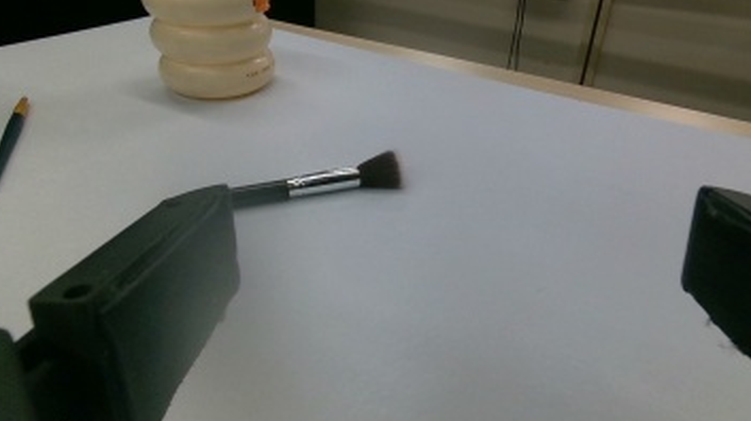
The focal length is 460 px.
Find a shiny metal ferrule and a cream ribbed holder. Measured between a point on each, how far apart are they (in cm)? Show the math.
Shiny metal ferrule: pixel (335, 179), depth ≈ 29.8 cm
Cream ribbed holder: pixel (205, 3), depth ≈ 36.6 cm
Difference across the image ≈ 18.1 cm
Depth difference = 36.6 - 29.8 = 6.8 cm
Straight-line distance = √(difference across the image² + depth difference²) = √(18.1² + 6.8²) = 19.3 cm
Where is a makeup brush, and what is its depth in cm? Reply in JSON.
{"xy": [377, 173], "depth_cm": 30.4}
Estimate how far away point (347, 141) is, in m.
0.36
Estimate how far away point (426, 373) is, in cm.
19.1
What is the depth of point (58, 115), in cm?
37.4
